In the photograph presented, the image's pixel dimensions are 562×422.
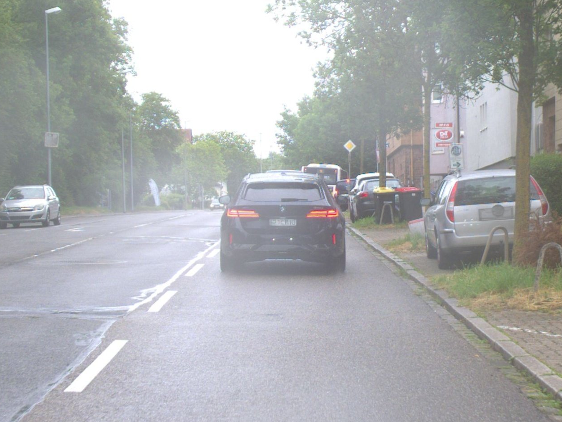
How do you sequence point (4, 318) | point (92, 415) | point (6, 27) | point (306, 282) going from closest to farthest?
point (92, 415) < point (4, 318) < point (306, 282) < point (6, 27)

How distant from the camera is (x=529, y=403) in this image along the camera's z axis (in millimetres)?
10118

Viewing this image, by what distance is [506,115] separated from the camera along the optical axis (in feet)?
187

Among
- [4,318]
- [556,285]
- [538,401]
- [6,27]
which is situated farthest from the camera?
[6,27]

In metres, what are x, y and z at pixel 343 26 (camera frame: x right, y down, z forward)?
(1.86, -5.48, 46.07)

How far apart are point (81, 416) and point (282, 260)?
41.6 feet

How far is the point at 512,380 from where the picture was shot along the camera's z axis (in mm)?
11434

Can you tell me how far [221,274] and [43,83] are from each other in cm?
5477

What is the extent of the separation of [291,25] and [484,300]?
3174cm

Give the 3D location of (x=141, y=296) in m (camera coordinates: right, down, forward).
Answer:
(-1.68, 1.01, 18.60)

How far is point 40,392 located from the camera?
1064cm

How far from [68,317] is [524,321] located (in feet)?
15.2

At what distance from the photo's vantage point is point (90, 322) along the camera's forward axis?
15101mm

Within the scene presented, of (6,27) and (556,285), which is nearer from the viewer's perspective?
(556,285)

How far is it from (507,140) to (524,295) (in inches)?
1596

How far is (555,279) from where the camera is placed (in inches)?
677

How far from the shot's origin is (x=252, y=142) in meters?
22.1

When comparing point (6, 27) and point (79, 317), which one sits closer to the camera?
point (79, 317)

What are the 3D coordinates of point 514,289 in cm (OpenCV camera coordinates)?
(259, 87, 1709)

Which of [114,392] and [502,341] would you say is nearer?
[114,392]

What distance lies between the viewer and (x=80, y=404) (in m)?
9.98

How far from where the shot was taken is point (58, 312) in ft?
54.5

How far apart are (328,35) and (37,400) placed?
1460 inches
